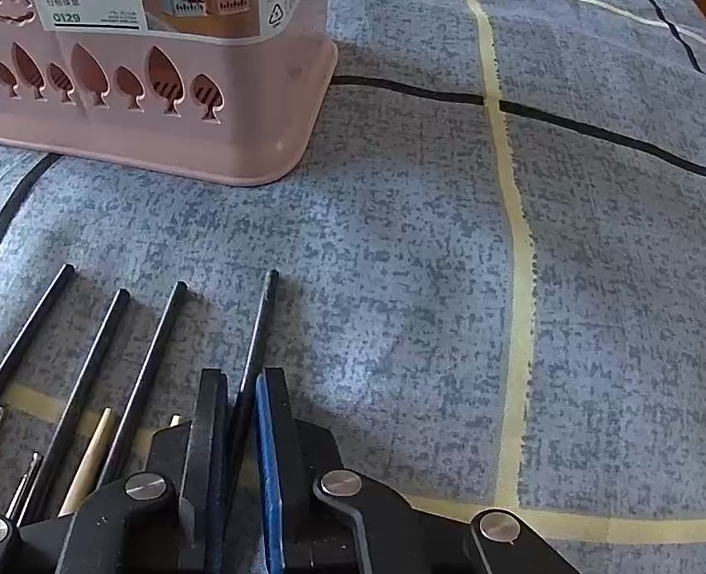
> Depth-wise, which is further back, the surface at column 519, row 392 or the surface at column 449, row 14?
surface at column 449, row 14
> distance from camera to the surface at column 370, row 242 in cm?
15.2
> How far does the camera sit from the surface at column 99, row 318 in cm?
13.1
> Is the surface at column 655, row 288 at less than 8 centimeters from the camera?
no
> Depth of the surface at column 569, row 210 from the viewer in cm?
16.8
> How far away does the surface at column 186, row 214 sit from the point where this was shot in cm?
15.2
